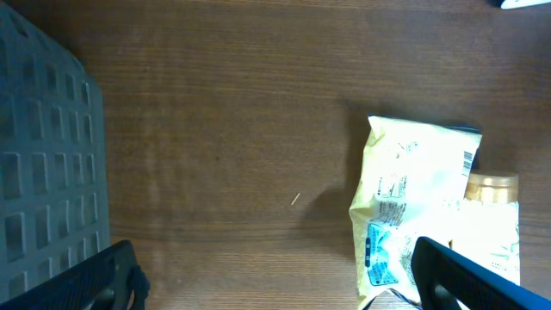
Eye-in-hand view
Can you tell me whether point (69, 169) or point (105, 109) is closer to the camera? point (69, 169)
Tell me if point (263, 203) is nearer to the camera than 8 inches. No.
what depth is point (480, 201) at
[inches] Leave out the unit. 11.3
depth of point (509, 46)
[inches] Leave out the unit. 12.9
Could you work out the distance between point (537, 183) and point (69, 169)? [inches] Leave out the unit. 19.5
